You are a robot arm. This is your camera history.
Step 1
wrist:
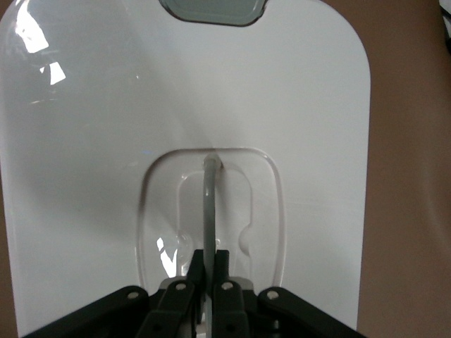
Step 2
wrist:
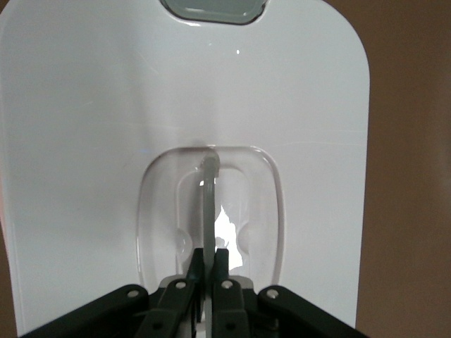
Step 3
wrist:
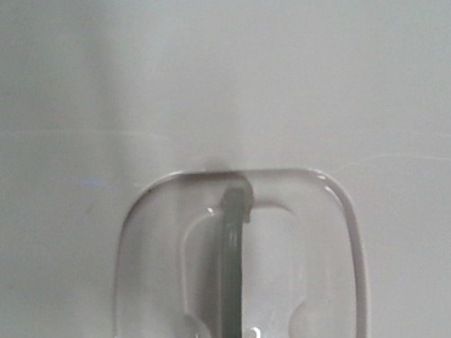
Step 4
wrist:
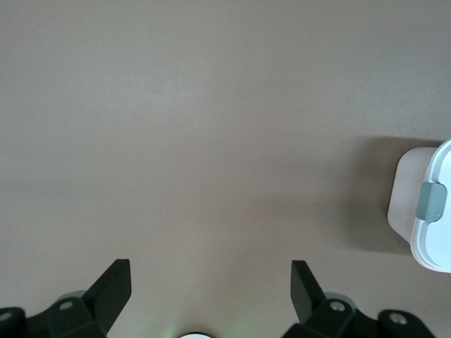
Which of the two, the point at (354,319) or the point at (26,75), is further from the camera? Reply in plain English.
The more distant is the point at (26,75).
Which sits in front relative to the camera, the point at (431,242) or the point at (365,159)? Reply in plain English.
The point at (431,242) is in front.
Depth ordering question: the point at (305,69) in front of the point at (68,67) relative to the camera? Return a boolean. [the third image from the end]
false
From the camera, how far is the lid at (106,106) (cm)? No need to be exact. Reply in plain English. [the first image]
Approximately 15 centimeters.
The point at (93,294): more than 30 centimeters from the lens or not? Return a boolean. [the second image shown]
false
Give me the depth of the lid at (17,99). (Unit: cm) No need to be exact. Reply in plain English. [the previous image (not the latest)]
Close to 16 centimeters.
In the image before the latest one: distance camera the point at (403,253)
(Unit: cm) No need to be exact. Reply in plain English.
I'd estimate 18 centimeters.
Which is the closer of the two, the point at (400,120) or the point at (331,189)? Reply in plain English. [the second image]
The nearer one is the point at (331,189).
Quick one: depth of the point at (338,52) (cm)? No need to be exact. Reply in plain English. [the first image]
About 17 centimeters.
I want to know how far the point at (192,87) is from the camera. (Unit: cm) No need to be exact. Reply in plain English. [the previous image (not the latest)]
It's about 17 centimeters away.
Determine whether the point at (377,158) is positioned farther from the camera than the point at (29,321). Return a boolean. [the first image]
true
